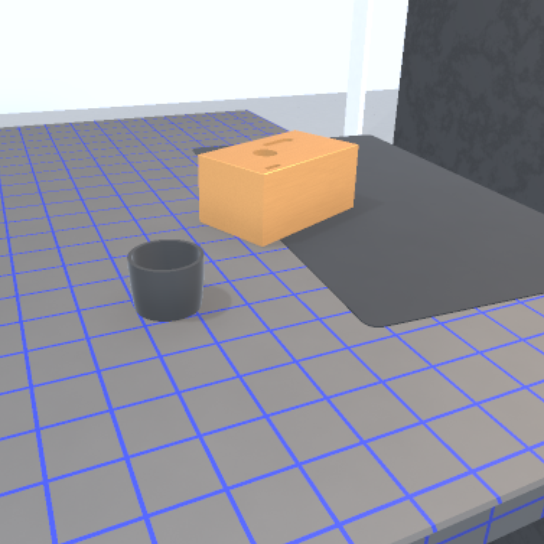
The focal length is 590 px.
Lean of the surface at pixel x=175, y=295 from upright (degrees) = 3
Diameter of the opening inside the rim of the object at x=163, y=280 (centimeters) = 4.8
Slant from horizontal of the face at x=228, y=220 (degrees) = 90
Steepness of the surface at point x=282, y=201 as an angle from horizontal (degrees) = 90
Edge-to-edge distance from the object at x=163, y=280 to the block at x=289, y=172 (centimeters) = 9.4
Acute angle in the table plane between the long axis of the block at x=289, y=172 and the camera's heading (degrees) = 41
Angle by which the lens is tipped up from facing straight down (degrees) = 63
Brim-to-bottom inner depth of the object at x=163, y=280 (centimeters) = 3.7
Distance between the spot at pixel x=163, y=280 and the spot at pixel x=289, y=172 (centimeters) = 17.7
